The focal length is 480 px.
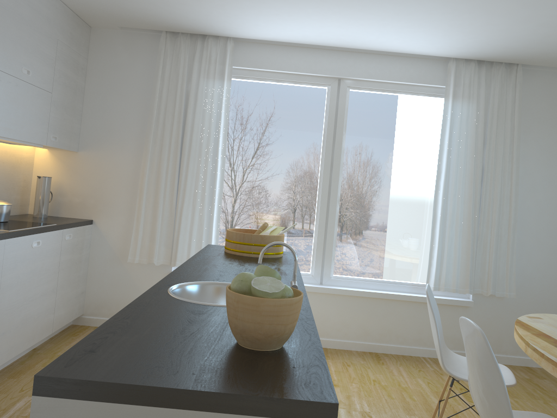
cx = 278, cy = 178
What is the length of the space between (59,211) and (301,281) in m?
2.99

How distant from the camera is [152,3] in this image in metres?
3.69

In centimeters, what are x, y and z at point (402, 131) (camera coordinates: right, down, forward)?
(116, -44, 450)

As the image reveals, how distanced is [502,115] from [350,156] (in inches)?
55.3

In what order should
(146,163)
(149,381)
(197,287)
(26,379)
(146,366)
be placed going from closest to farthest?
(149,381), (146,366), (197,287), (26,379), (146,163)

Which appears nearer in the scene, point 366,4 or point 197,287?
point 197,287

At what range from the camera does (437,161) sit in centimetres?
449

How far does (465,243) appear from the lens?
4.26 metres

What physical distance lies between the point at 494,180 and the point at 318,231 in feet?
5.40

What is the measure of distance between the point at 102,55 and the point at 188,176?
1386mm

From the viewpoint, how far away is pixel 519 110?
14.2 feet

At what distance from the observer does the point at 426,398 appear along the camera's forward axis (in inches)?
134

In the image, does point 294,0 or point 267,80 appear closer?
point 294,0

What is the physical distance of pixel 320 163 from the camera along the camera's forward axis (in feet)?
14.7

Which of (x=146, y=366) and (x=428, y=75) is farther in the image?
(x=428, y=75)

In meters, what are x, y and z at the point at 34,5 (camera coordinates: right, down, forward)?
(-1.74, -1.23, 3.42)

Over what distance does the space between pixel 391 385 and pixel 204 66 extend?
3.06m

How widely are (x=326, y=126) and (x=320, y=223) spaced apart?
90 cm

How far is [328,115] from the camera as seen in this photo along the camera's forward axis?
447cm

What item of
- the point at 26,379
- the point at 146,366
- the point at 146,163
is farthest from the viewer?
the point at 146,163

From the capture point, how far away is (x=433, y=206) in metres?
4.36

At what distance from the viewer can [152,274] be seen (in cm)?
436

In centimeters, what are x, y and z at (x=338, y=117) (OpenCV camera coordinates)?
(55, -57, 447)
